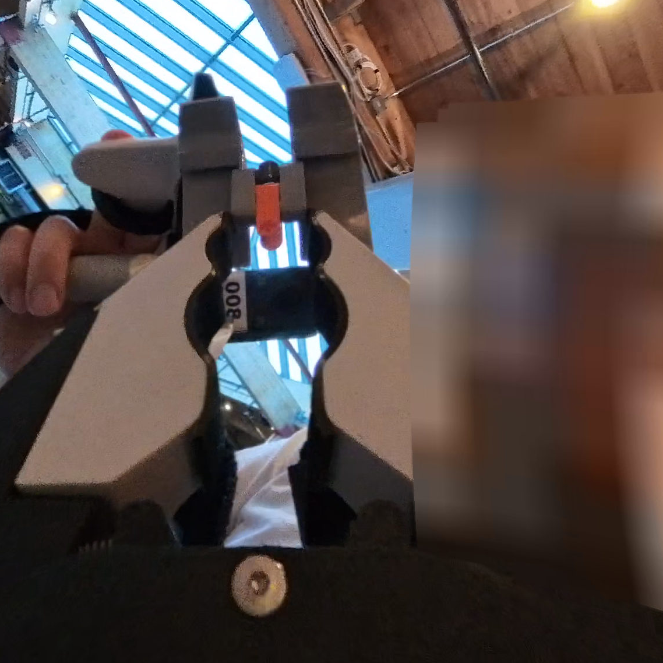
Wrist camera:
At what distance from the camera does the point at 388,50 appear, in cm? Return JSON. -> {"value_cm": 287}
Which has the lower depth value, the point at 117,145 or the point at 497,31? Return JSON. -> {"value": "point at 117,145"}
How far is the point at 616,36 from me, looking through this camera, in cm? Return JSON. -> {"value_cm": 221}
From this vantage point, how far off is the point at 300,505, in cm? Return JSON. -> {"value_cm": 32}
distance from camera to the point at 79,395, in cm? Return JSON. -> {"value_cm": 7}
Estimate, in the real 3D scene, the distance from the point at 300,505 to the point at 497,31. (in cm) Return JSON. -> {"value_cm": 290}
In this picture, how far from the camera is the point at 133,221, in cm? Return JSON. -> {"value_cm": 21}
